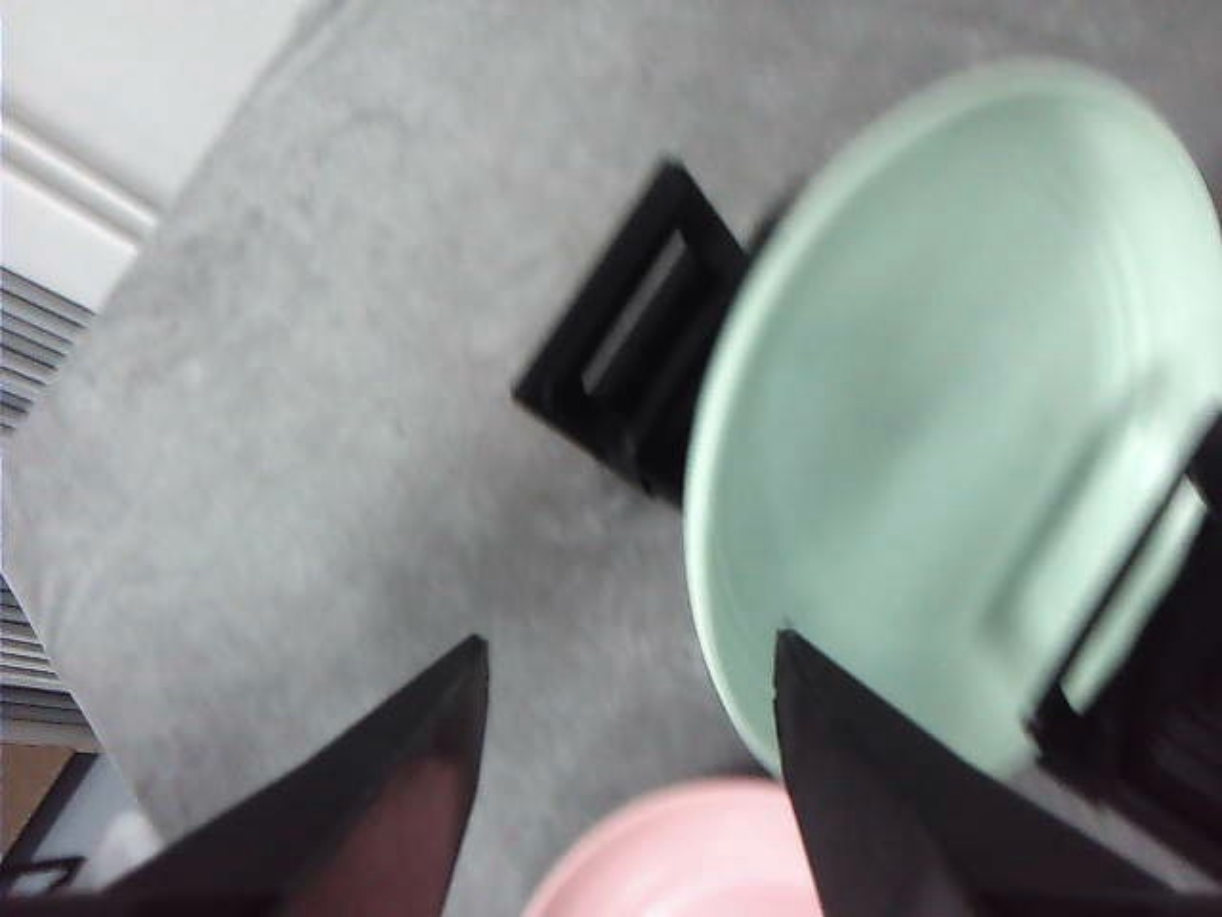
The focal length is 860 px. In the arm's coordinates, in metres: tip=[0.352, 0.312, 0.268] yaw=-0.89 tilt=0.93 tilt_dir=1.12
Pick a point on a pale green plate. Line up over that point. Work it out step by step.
Pale green plate: pixel (965, 381)
Where the gripper would land: (941, 786)
Gap right in the picture ≈ 0.040 m
Gap up in the picture ≈ 0.099 m
Picture right, in the arm's axes = (cos(yaw), sin(yaw)) = (cos(-0.89), sin(-0.89)) = (0.629, -0.777)
Picture up, in the arm's axes = (-sin(yaw), cos(yaw)) = (0.777, 0.629)
Move = gap right · picture right + gap up · picture up = 0.040 · (0.629, -0.777) + 0.099 · (0.777, 0.629) = (0.102, 0.031) m
Goal = tip + move = (0.352, 0.312) + (0.102, 0.031) = (0.454, 0.343) m
Length of the move = √(0.102² + 0.031²) = 0.107 m
Lined up already (within 0.02 m)? 0.107 ≥ 0.02, so no
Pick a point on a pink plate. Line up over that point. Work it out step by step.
Pink plate: pixel (711, 849)
Where the gripper would land: (941, 786)
Gap right in the picture ≈ -0.082 m
Gap up in the picture ≈ -0.021 m
Picture right, in the arm's axes = (cos(yaw), sin(yaw)) = (cos(-0.89), sin(-0.89)) = (0.629, -0.777)
Picture up, in the arm's axes = (-sin(yaw), cos(yaw)) = (0.777, 0.629)
Move = gap right · picture right + gap up · picture up = -0.082 · (0.629, -0.777) + (-0.021) · (0.777, 0.629) = (-0.068, 0.051) m
Goal = tip + move = (0.352, 0.312) + (-0.068, 0.051) = (0.284, 0.363) m
Length of the move = √((-0.068)² + 0.051²) = 0.085 m
Lined up already (within 0.02 m)? 0.085 ≥ 0.02, so no
